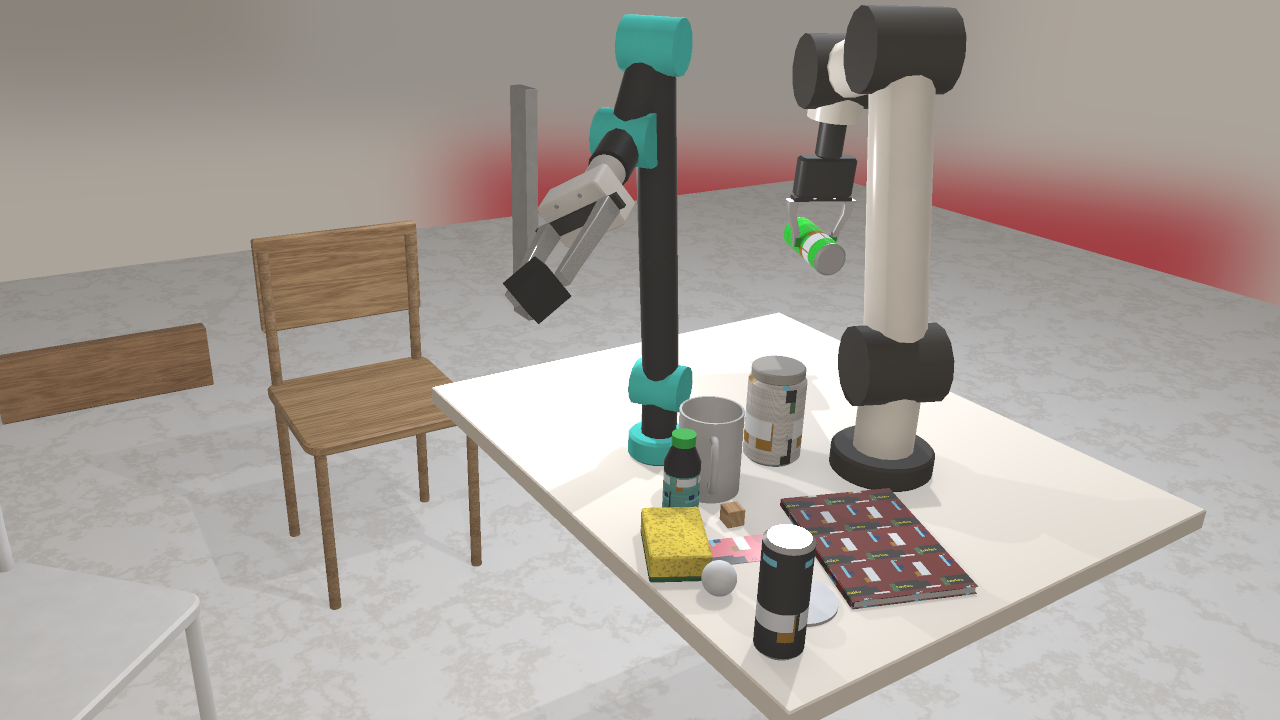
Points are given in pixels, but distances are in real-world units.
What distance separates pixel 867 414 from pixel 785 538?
1.347 ft

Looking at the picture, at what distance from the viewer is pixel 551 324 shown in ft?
14.436

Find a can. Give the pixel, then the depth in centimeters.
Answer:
[784, 591], 99.6 centimeters

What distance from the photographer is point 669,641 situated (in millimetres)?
2447

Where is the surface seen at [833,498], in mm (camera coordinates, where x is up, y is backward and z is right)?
(-180, -1317, 252)

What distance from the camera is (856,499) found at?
51.82 inches

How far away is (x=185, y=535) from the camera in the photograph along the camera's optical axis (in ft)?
9.196

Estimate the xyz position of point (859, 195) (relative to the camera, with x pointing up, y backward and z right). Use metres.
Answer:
(1.110, -6.830, 1.481)

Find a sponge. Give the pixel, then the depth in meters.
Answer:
(674, 544), 1.163 meters

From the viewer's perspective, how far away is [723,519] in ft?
4.161

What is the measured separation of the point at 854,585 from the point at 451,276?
4053 millimetres

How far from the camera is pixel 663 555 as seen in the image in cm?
114.1

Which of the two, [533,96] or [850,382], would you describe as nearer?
[850,382]

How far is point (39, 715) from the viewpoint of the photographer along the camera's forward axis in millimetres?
1524

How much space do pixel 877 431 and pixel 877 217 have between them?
0.285 meters

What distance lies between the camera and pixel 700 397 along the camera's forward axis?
4.410ft

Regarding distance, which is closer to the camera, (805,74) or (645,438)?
(645,438)

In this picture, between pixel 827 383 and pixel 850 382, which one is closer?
pixel 850 382

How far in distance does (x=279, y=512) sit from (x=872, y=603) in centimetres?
223.2
